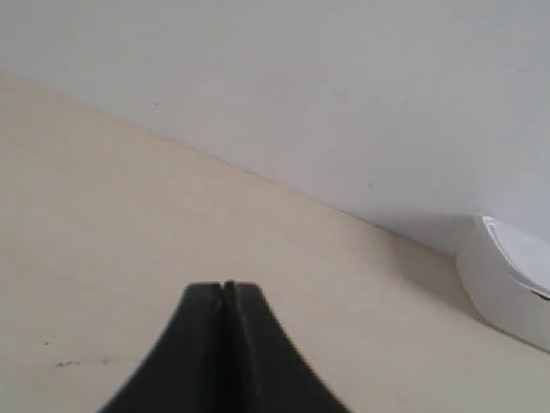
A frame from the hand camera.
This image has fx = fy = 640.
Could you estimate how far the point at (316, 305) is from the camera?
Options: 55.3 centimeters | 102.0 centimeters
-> 55.3 centimeters
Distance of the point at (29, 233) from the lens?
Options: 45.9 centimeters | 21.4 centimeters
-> 45.9 centimeters
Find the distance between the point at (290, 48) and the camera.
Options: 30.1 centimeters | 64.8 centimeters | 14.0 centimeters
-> 64.8 centimeters
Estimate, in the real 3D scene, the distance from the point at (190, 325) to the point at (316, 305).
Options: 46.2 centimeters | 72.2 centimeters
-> 46.2 centimeters
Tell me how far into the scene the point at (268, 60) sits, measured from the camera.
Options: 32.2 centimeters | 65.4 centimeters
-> 65.4 centimeters
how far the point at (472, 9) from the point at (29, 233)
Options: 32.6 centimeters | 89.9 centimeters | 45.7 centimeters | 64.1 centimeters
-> 45.7 centimeters
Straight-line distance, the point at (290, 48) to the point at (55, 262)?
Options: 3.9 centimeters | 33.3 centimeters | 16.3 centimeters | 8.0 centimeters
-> 33.3 centimeters
